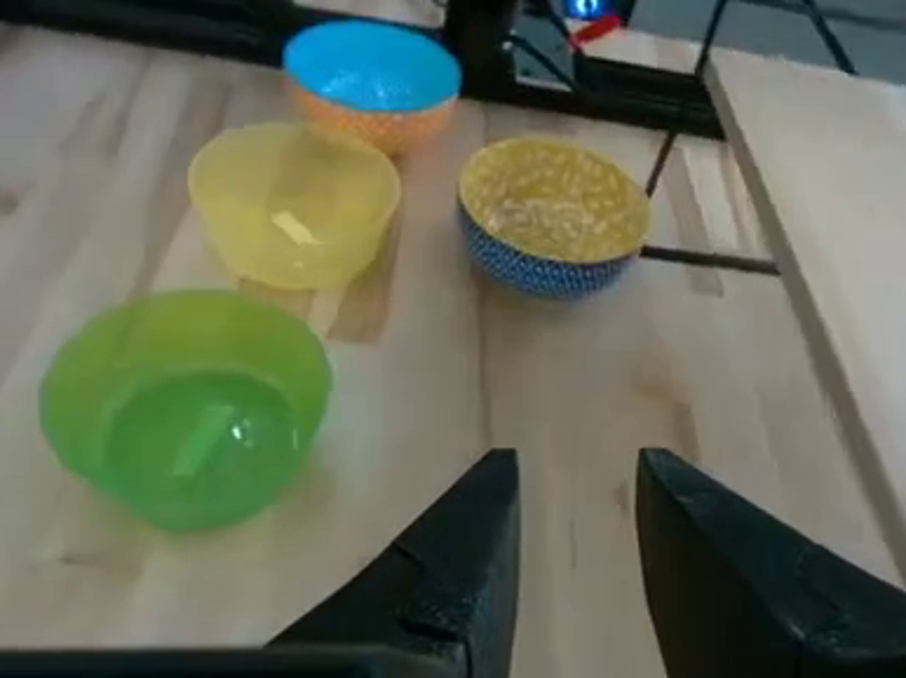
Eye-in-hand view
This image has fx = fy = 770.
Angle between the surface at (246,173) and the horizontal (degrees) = 42
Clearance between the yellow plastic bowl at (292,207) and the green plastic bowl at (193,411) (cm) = 5.7
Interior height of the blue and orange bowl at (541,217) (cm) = 4.8
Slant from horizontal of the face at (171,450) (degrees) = 0
